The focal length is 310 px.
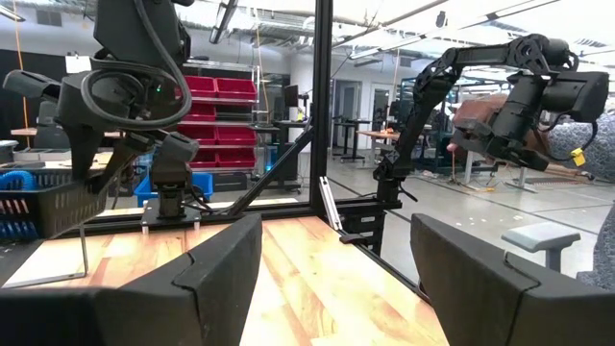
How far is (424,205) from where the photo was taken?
3.963 metres

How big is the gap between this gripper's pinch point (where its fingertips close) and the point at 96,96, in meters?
0.264

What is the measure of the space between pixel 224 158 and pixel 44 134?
1725 millimetres

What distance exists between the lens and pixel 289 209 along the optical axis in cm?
82.8

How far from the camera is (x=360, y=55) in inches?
197.80

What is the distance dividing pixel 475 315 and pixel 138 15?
30.1 centimetres

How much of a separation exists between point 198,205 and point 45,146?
2084 mm

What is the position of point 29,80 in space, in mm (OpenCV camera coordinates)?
(-275, -94, 302)

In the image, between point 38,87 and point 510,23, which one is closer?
point 38,87

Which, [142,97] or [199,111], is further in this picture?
[199,111]

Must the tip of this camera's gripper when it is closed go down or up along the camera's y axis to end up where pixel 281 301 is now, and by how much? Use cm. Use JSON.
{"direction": "down", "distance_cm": 16.2}

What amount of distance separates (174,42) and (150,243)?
0.477 metres

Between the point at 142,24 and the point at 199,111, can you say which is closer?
the point at 142,24

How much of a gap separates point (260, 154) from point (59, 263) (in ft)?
10.605

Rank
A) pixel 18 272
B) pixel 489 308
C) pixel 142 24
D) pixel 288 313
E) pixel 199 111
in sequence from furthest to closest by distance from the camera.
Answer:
pixel 199 111 → pixel 18 272 → pixel 288 313 → pixel 142 24 → pixel 489 308

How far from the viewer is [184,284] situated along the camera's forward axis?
6.1 cm

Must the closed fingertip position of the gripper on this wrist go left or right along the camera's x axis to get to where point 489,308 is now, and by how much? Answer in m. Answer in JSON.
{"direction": "right", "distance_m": 0.029}

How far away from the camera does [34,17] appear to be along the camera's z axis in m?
3.620

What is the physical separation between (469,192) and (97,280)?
492.2 cm

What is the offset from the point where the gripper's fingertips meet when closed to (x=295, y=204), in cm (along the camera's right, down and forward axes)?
(-5.0, 5.8, 74.5)

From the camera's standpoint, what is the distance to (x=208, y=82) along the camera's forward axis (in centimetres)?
351.7

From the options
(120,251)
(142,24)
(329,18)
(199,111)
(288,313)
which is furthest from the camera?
(199,111)

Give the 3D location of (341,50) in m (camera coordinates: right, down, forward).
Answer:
(0.512, -2.041, 5.056)

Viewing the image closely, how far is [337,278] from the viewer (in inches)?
20.46

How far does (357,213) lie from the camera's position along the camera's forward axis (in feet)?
2.888

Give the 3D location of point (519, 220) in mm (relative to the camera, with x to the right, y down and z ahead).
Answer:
(2354, 502, 3475)

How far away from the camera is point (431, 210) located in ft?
12.313
